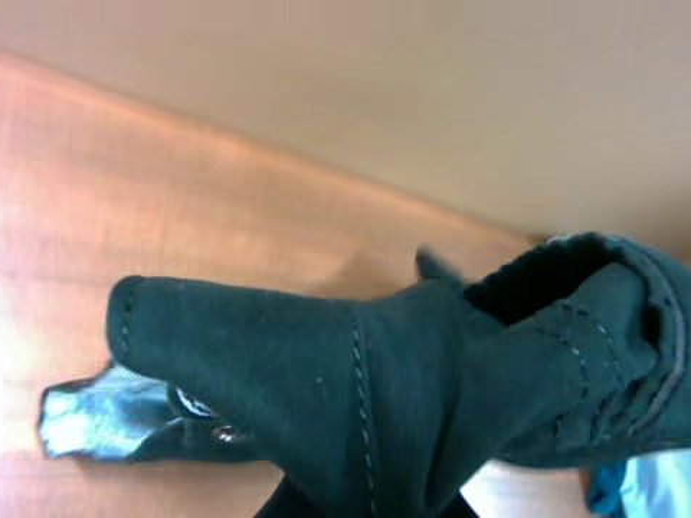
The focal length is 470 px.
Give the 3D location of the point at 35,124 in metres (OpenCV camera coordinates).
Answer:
(-0.325, -0.141, 0.506)

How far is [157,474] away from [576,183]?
2.084 ft

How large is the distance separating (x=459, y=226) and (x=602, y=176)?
219mm

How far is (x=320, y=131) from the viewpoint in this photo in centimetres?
58.9

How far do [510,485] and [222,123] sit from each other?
0.565m

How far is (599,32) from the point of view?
17.64 inches

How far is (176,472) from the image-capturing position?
0.408 metres

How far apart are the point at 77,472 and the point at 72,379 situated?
76 mm

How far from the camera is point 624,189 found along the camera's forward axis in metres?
0.677

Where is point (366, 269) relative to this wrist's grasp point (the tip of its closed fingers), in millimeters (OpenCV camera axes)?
(24, -20, 520)

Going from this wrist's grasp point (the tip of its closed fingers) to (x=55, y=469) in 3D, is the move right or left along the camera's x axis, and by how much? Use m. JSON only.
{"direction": "left", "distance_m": 0.230}

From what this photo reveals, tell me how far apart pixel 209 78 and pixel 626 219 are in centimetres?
67.2

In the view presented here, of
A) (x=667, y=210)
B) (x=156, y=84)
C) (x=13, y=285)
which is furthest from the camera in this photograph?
(x=667, y=210)

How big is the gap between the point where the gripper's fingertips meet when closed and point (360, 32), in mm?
448

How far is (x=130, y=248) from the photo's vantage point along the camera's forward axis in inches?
19.16

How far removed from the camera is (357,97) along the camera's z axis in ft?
1.764

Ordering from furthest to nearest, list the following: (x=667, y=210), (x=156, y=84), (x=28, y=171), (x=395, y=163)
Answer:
(x=667, y=210) → (x=395, y=163) → (x=156, y=84) → (x=28, y=171)

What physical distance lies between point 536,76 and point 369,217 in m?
0.278

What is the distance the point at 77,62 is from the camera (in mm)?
511

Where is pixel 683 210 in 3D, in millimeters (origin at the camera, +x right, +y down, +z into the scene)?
(550, -79, 724)

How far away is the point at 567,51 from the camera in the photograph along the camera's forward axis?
0.468 meters

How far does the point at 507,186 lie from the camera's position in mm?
677

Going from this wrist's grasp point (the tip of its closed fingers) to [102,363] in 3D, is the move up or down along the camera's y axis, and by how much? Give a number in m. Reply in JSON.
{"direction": "down", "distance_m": 0.059}

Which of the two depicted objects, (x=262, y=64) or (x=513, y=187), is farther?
(x=513, y=187)

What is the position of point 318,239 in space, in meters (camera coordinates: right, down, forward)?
(-0.033, -0.025, 0.602)

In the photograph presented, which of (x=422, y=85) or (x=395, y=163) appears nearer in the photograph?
(x=422, y=85)

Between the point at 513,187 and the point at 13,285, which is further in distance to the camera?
the point at 513,187
